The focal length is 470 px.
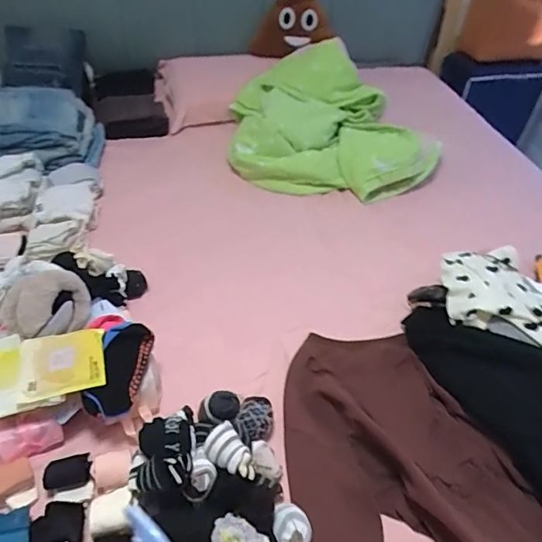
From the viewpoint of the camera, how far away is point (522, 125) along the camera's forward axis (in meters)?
2.345

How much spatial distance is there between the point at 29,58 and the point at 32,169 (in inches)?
21.96

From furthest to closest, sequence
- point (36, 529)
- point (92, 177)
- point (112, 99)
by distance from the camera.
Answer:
point (112, 99), point (92, 177), point (36, 529)

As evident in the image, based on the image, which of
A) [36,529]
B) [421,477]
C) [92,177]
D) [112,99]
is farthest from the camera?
[112,99]

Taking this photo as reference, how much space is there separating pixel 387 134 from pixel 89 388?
106.6 cm

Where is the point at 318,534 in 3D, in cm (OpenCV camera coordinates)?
(7.9, 44.0, 78.0)

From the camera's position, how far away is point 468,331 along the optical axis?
0.923 meters

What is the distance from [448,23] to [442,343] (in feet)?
5.996

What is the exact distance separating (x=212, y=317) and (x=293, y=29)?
1303 millimetres

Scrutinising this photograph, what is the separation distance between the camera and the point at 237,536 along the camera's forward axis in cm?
64.5

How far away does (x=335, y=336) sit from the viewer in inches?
40.48

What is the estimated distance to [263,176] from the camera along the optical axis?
4.775 feet

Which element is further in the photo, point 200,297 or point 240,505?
point 200,297

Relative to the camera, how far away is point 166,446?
2.396ft

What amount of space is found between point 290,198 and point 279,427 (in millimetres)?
799

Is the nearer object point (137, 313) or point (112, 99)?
point (137, 313)

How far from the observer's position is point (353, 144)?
143.0 cm

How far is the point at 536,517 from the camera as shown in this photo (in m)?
0.763

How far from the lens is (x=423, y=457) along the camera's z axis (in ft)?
2.780

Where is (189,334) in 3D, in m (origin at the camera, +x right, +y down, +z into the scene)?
(-0.183, 0.143, 1.046)

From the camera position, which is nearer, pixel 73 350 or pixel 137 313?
pixel 73 350

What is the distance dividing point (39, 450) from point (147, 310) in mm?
357

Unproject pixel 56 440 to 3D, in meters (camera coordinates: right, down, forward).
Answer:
(-0.382, 0.302, 0.831)
